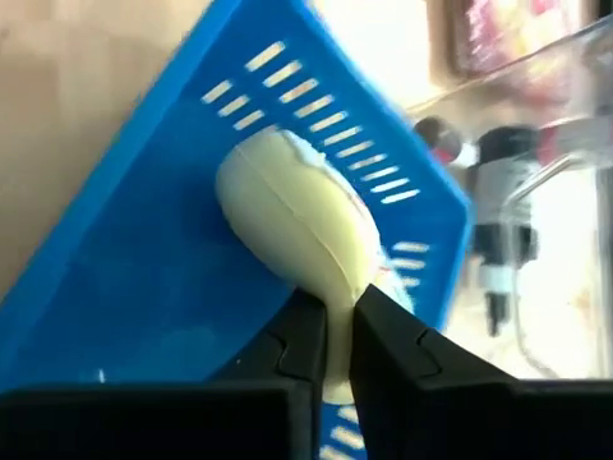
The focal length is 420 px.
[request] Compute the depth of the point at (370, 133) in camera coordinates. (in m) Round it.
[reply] 0.13 meters.
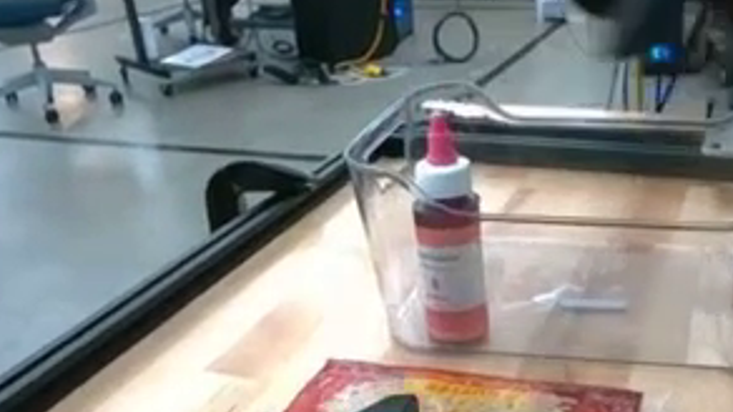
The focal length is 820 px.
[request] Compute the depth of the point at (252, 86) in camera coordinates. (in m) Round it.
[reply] 4.60 meters.
